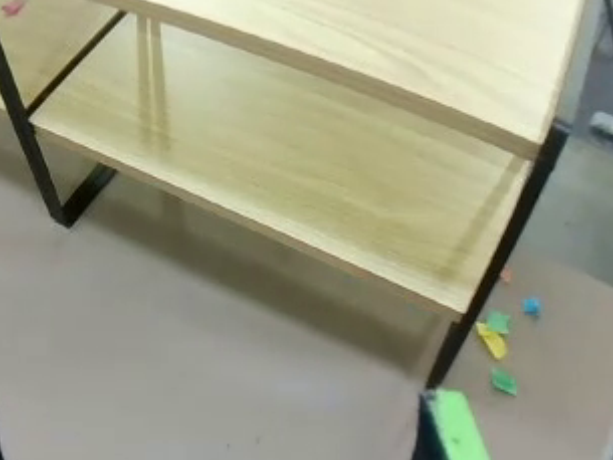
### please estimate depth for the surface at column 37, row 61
627 millimetres.

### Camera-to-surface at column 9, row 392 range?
613 millimetres.

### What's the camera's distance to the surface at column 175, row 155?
572 millimetres.

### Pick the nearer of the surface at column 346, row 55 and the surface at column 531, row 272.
The surface at column 346, row 55.

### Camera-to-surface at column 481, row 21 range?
414 millimetres.

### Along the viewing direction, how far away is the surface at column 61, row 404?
611 millimetres.

